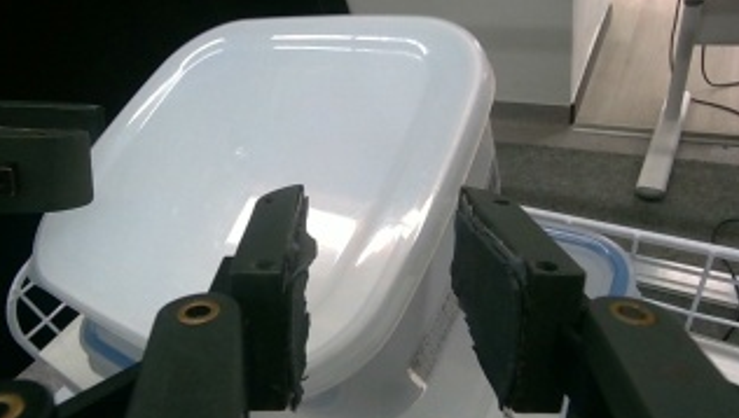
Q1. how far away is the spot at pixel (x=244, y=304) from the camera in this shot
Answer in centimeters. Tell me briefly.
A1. The spot at pixel (x=244, y=304) sits 7.0 centimeters from the camera.

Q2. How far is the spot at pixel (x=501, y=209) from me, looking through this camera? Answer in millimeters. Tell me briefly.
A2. In camera coordinates, the spot at pixel (x=501, y=209) has a depth of 98 millimeters.

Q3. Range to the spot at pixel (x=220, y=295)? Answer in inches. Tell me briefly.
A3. From the lens, the spot at pixel (x=220, y=295) is about 2.7 inches away.

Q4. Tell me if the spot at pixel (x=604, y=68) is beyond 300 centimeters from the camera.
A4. nope

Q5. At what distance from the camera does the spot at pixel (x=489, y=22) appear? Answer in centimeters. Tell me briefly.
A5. The estimated depth of the spot at pixel (x=489, y=22) from the camera is 161.7 centimeters.

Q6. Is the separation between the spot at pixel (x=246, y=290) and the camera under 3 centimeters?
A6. nope

